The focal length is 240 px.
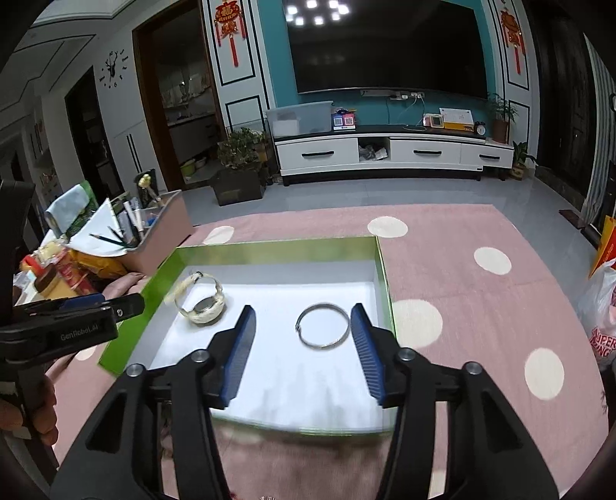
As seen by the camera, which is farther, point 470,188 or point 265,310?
point 470,188

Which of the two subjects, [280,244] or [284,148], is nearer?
[280,244]

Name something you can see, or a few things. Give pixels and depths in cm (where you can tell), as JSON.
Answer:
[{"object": "box", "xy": [270, 250], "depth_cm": 28.8}, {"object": "bangle", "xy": [322, 325]}, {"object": "watch", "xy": [202, 300], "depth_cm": 29.7}]

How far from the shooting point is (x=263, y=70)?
1.518 meters

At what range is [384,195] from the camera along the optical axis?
149.8 centimetres

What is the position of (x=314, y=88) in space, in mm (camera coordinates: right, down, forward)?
(77, -1272, 1558)

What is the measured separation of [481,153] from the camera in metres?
1.390

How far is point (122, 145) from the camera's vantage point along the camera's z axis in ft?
6.539

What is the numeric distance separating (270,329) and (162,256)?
0.299 meters

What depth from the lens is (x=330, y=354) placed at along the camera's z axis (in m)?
0.225

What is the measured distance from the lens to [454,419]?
0.053 metres

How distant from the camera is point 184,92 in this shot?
9.813 ft

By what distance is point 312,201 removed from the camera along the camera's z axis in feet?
5.105

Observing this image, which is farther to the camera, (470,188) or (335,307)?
(470,188)

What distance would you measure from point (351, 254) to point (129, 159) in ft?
9.892

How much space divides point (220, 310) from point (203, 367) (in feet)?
0.752

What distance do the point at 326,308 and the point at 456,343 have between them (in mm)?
160

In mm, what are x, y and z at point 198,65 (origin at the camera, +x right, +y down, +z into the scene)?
(-1740, -3042, 2718)
